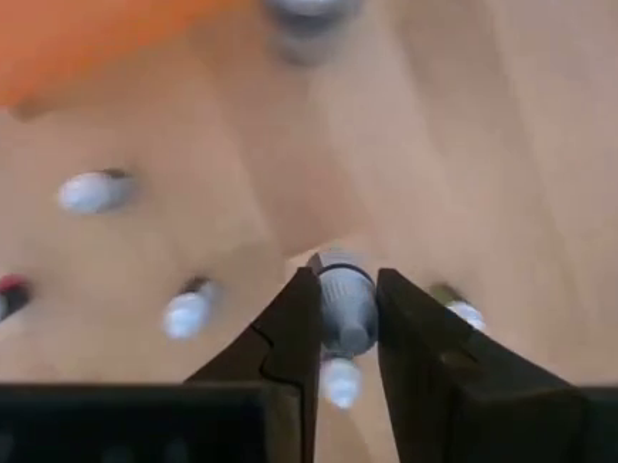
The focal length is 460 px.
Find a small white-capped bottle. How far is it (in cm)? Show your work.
Location: (95, 192)
Opposite edges: (92, 173), (99, 212)
Size in the image = √((99 - 92)² + (212 - 173)²) = 40 px
Actual size ≈ 1.7 cm
Distance = focal length · actual size / size in the image = 460 · 1.7 / 40 = 19.6 cm
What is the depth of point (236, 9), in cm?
22.0
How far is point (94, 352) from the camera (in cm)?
24.6
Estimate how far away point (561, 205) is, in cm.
24.2
